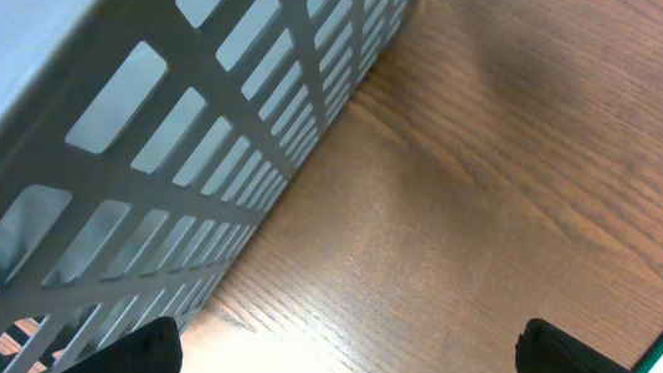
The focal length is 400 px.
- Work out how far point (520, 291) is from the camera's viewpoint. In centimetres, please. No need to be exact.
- Its depth is about 29 centimetres.
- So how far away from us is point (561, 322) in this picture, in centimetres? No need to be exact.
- Its depth is about 28 centimetres.
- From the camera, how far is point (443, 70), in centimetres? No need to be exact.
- It's 33 centimetres away.
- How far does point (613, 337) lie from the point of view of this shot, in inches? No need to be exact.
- Roughly 11 inches from the viewpoint.
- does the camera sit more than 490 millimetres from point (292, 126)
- No
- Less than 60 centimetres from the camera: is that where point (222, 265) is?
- Yes
